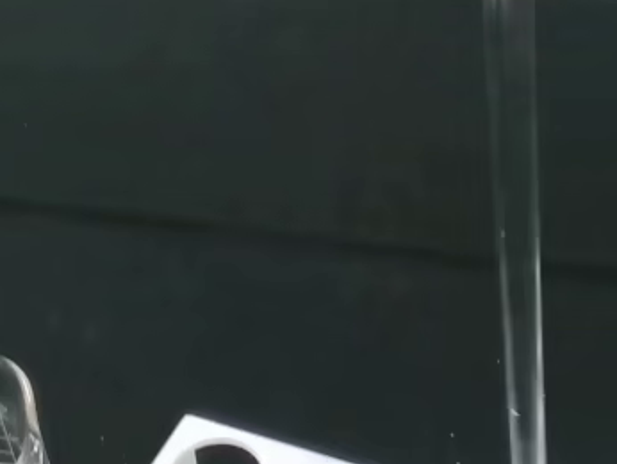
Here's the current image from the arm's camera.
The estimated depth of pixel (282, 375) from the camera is 52.8cm.
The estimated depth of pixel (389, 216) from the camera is 61.9cm.
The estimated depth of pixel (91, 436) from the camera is 50.6cm.
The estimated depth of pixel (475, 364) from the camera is 52.6cm.
